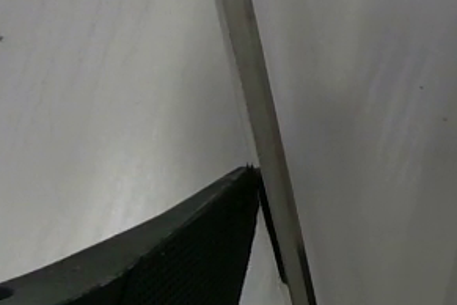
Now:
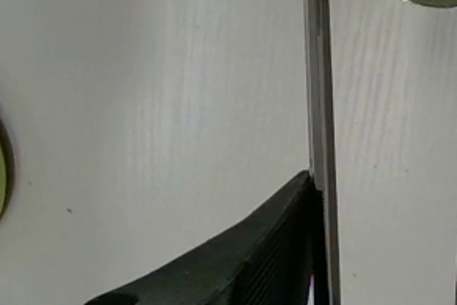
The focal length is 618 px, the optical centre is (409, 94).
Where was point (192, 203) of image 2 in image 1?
out of view
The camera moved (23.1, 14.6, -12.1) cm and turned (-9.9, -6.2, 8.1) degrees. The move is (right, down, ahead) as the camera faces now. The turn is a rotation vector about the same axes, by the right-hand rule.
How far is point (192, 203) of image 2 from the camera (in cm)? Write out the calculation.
Match in image 1: out of view, so can't triangulate
Depth by eye ≈ 31.3 cm
